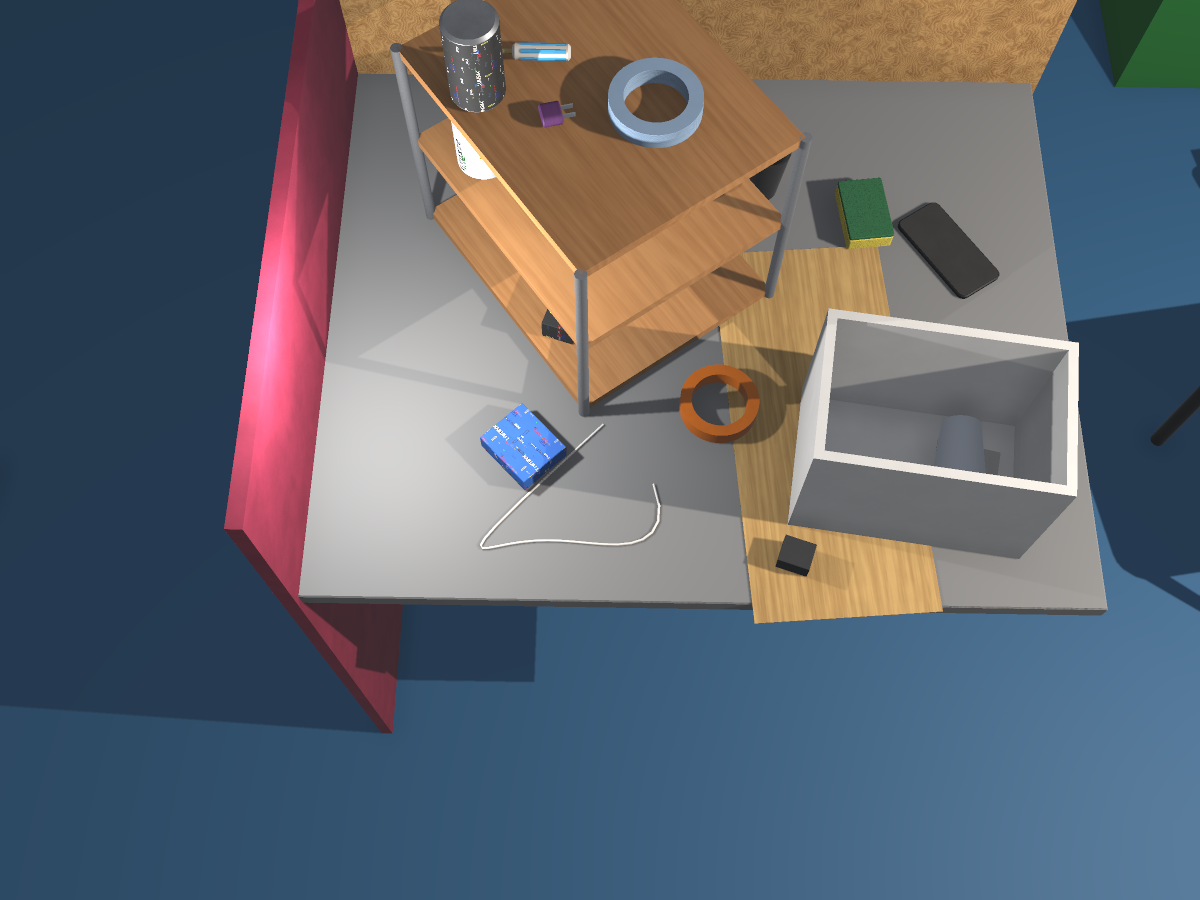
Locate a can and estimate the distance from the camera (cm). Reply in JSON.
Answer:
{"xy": [473, 54], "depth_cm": 141.5}

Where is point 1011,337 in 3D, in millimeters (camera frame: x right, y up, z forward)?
(493, 135, 1546)

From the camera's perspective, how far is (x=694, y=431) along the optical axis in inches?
67.98

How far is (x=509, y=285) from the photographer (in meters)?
1.811

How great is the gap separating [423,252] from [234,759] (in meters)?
1.092

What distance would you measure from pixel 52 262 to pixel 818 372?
1.940m

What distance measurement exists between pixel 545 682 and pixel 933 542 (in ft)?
3.274

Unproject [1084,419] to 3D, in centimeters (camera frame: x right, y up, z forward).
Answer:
(100.0, 6.3, 266.3)

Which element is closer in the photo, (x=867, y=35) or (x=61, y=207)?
(x=867, y=35)

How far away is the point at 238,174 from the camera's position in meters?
2.903

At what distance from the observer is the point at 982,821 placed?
234.1 cm

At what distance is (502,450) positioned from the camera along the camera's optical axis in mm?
1696

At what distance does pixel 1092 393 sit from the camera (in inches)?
105.77

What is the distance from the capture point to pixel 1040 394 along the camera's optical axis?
1.635 metres

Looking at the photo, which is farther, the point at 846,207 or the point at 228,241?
the point at 228,241

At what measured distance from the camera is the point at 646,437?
1.736 m

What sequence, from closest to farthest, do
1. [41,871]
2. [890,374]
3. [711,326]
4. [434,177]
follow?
1. [890,374]
2. [711,326]
3. [434,177]
4. [41,871]

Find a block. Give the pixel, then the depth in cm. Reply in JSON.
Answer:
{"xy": [796, 555], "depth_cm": 163.8}

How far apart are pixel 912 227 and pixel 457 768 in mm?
1265
